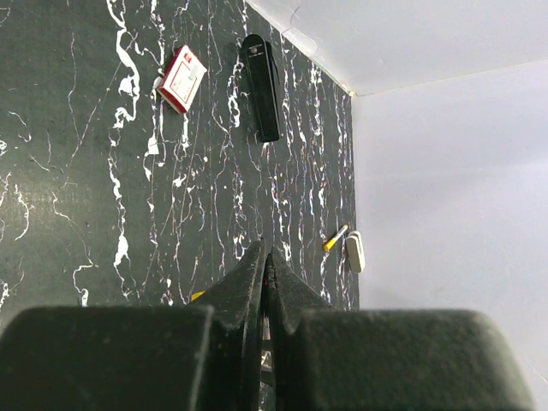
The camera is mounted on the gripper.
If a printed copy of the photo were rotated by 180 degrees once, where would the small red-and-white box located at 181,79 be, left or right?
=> right
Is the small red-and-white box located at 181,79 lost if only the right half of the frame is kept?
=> yes
